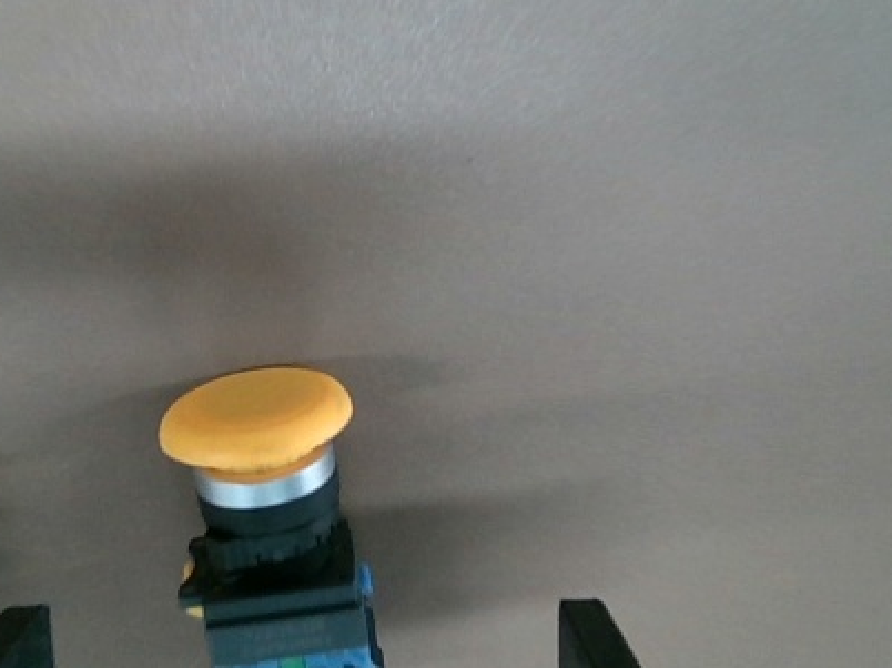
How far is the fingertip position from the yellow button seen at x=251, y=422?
Around 0.039 meters, I'd say.

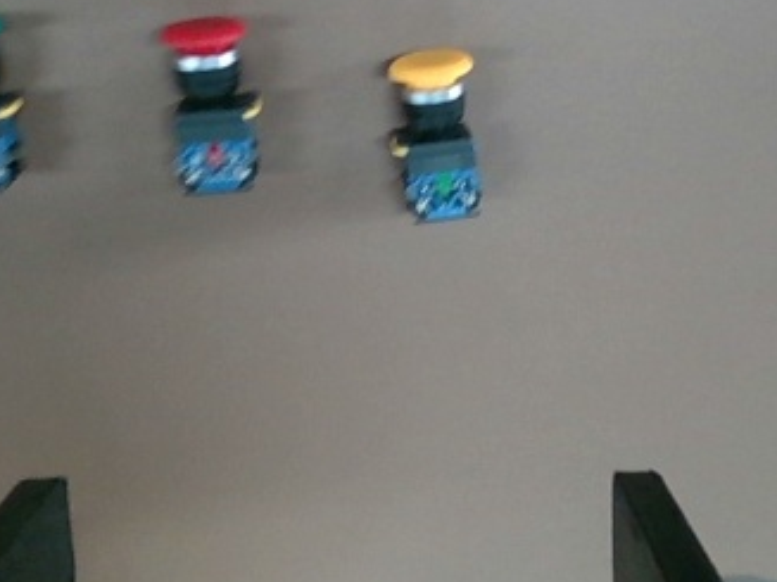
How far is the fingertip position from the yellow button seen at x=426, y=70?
Around 0.280 meters, I'd say.

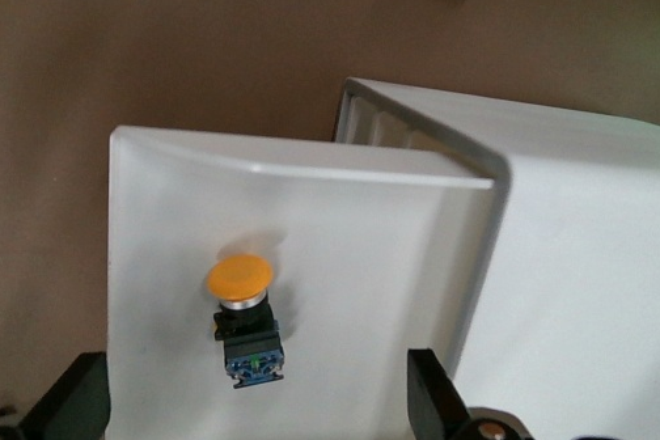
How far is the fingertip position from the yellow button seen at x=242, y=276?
Around 0.132 meters, I'd say.

